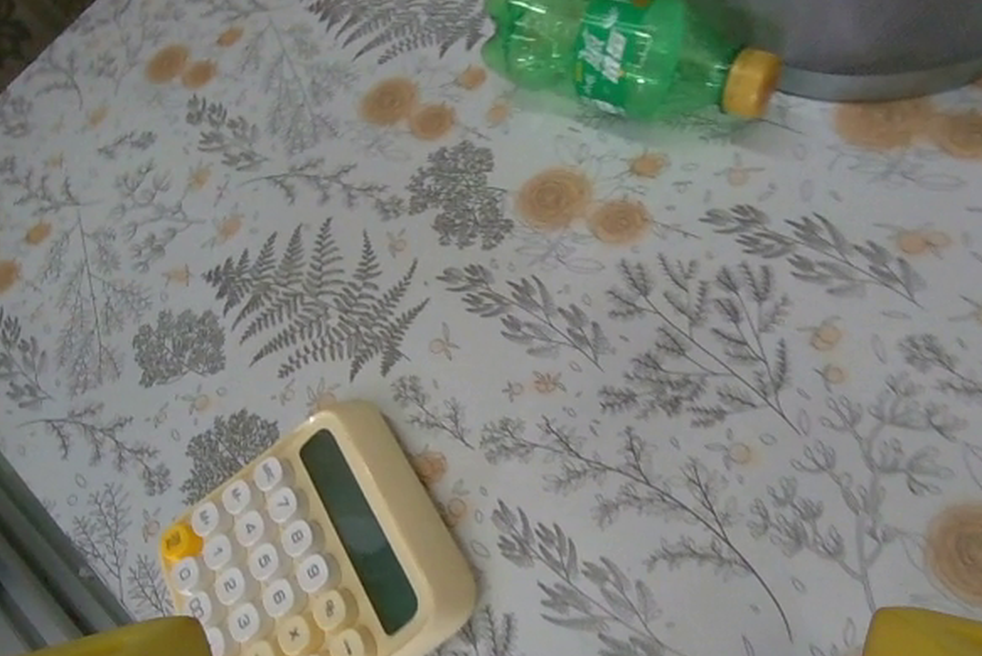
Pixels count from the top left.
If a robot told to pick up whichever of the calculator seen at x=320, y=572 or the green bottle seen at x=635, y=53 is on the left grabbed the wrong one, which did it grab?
The green bottle
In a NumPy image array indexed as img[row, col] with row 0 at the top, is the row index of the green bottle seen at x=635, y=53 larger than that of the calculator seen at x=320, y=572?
No
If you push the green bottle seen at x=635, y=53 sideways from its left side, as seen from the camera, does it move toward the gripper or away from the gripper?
Away from the gripper
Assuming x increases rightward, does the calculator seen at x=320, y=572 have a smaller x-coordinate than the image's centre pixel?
Yes
